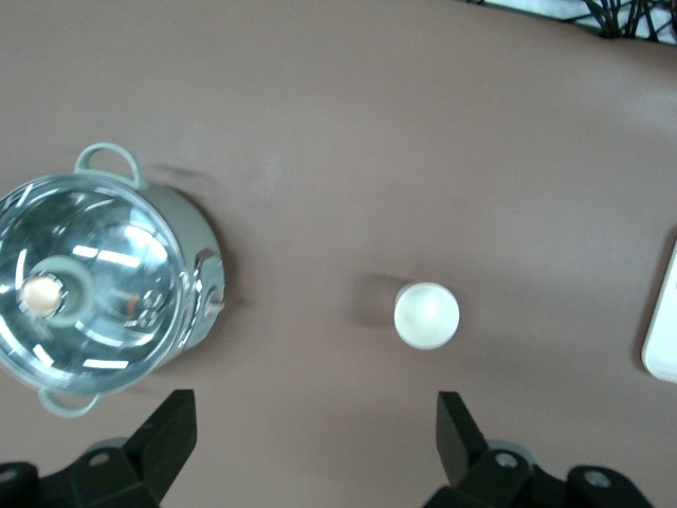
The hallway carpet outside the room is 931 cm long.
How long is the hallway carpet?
The hallway carpet is 931 cm long.

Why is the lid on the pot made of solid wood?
The pot's lid isn't wood; it's clear and see-through.

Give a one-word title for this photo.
Cookware

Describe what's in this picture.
A pale pot with a clear lid sits on a plain beige-grey surface near a small round white object, with black gripper fingers at the bottom edge and part of a white object at the right.

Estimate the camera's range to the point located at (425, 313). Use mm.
It's 488 millimetres away.

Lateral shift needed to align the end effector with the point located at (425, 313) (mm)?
Roughly 110 millimetres to the right.

